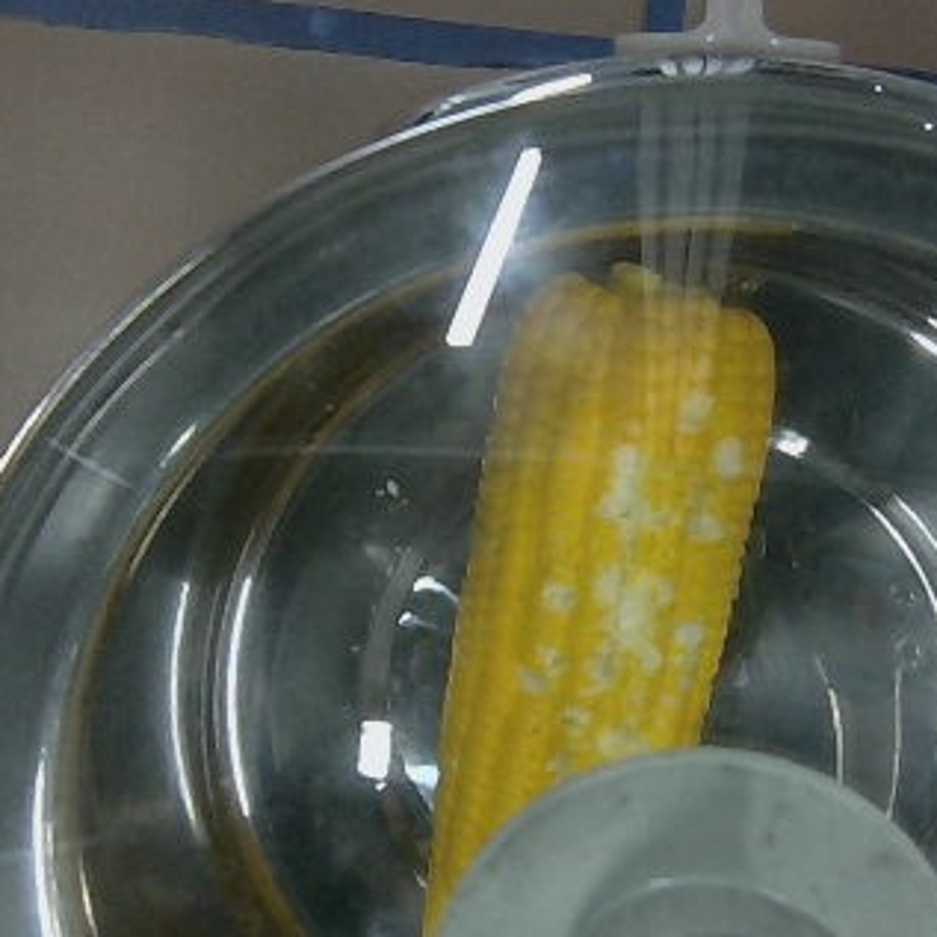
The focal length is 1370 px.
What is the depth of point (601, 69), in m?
0.205
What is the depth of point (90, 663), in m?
0.221
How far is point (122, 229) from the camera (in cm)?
32.8
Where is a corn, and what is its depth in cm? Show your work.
Position in the image: (625, 459)
Opposite edges: (465, 590), (722, 645)
Size in the image = sqrt((722 - 465)^2 + (645 - 590)^2) = 263 px
Actual size: about 4.9 cm
Depth = focal length * actual size / size in the image = 1370 * 4.9 / 263 = 25.5 cm
